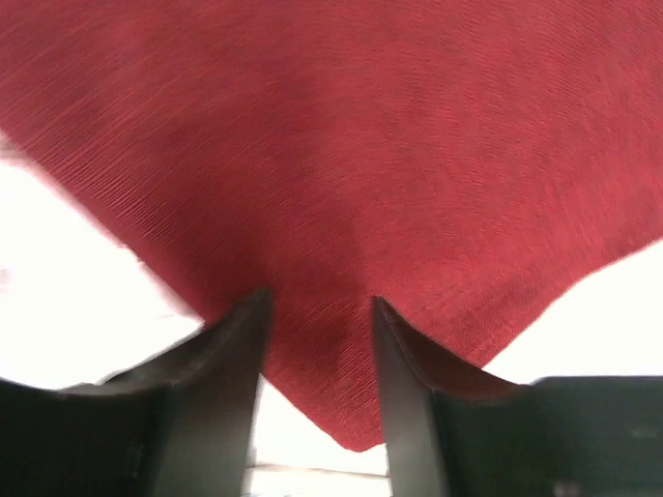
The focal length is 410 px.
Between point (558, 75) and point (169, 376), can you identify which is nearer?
point (169, 376)

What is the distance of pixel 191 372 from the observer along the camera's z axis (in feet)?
0.25

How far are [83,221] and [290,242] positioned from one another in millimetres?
65

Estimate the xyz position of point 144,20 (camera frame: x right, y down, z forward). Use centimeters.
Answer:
(-4.8, -5.9, 10.1)

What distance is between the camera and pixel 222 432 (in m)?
0.08

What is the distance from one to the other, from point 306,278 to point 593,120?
0.399 ft

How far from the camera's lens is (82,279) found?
0.439ft

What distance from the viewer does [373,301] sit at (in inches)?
5.41

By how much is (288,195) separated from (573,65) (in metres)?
0.11

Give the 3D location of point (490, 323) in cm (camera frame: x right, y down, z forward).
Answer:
(7.1, 3.2, 18.3)

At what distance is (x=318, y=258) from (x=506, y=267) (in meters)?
0.08

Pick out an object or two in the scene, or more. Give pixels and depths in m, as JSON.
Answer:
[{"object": "napkin", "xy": [342, 155], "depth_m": 0.130}]

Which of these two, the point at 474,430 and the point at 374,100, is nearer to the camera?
the point at 474,430

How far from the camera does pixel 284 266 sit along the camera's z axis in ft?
0.47

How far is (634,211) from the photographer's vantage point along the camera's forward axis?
17.6cm

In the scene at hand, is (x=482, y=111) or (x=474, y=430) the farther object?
(x=482, y=111)

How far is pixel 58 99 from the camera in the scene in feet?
0.34

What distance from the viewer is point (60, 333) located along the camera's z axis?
142mm
